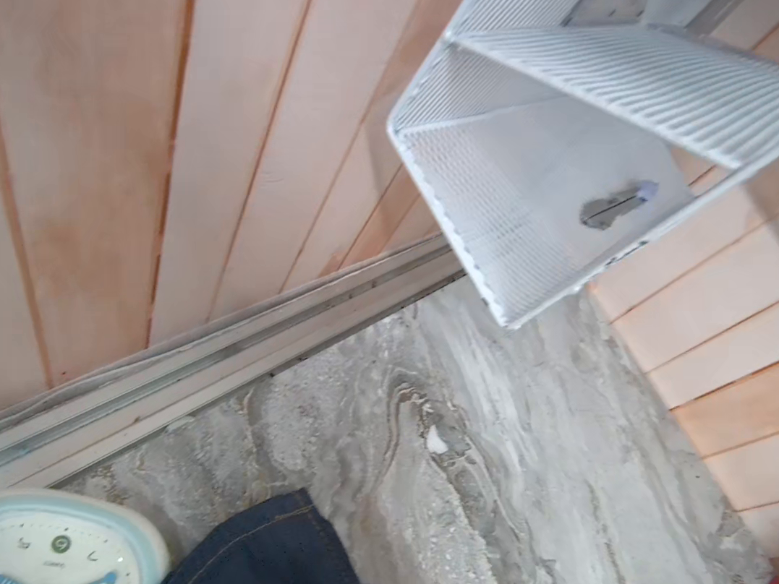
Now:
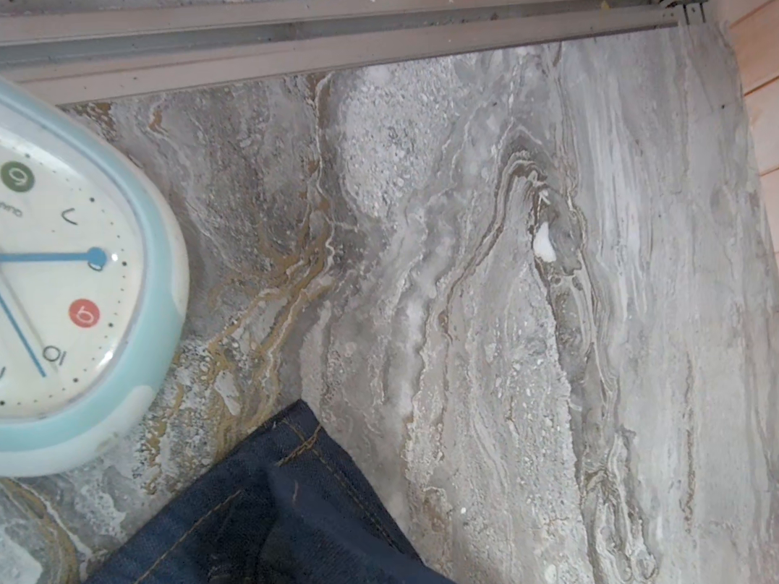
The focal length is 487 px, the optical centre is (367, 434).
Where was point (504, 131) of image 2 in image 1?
[385, 376]
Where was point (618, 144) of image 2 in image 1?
[479, 349]
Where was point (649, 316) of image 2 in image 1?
[541, 462]
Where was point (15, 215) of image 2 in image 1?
[61, 568]
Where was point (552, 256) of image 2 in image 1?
[444, 448]
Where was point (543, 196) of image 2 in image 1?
[426, 408]
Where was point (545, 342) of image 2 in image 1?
[454, 513]
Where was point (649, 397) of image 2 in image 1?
[560, 527]
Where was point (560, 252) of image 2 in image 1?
[450, 442]
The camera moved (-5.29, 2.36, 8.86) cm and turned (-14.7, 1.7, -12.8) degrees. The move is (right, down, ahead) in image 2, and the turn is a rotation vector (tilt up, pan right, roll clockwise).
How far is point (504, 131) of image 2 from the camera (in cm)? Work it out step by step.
In image 1: (385, 376)
Lens distortion: small, but non-square pixels can throw off triangulation
Depth ≈ 27.0 cm
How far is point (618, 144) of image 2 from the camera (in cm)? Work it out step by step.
In image 1: (479, 349)
Lens distortion: small, but non-square pixels can throw off triangulation
Depth ≈ 32.3 cm
